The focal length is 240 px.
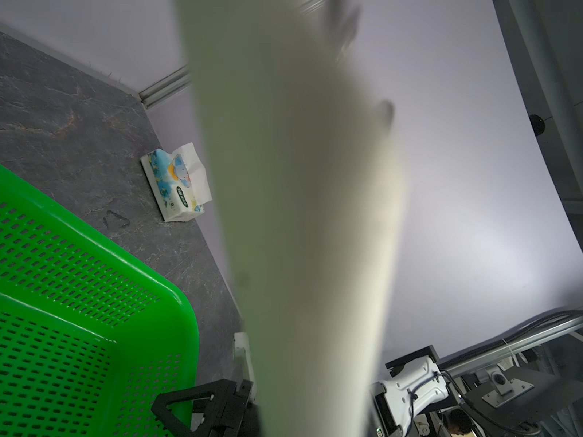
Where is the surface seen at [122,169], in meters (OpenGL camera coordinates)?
(-0.326, 0.090, -0.504)

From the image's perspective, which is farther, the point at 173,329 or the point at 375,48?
the point at 375,48

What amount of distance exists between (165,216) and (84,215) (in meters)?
0.16

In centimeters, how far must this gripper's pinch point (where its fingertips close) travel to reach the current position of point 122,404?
35.3

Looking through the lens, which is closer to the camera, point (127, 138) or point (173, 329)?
point (173, 329)

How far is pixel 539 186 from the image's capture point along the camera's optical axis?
0.62 m

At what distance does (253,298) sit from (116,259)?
0.28 m

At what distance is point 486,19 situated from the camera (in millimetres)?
597

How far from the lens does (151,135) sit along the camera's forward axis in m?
0.64

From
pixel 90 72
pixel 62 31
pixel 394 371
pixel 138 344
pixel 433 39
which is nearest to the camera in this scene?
pixel 394 371

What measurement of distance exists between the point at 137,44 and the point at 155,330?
56.6 cm

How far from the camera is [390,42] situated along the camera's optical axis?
0.63 meters

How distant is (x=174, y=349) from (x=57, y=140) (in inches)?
13.57

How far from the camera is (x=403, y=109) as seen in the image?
64.7cm

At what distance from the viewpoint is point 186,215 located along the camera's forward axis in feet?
1.89

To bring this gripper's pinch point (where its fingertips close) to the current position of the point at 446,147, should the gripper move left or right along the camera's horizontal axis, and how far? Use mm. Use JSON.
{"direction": "right", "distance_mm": 420}

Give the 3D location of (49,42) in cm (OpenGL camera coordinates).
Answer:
(-43.2, 29.6, -47.3)

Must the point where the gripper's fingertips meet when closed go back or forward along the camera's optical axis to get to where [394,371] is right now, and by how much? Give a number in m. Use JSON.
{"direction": "back", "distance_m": 0.018}

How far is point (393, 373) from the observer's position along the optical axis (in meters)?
0.08

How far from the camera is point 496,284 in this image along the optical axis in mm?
660

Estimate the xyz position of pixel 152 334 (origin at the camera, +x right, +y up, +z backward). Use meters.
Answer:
(-0.190, -0.150, -0.358)

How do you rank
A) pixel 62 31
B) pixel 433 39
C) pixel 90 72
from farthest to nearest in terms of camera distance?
pixel 433 39 > pixel 90 72 > pixel 62 31

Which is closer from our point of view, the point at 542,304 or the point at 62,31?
the point at 62,31

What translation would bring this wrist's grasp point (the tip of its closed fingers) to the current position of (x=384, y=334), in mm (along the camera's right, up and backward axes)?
(276, -277, -628)

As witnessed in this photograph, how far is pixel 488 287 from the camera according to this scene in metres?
0.66

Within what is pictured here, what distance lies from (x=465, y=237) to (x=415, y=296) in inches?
8.24

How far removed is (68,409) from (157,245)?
261 millimetres
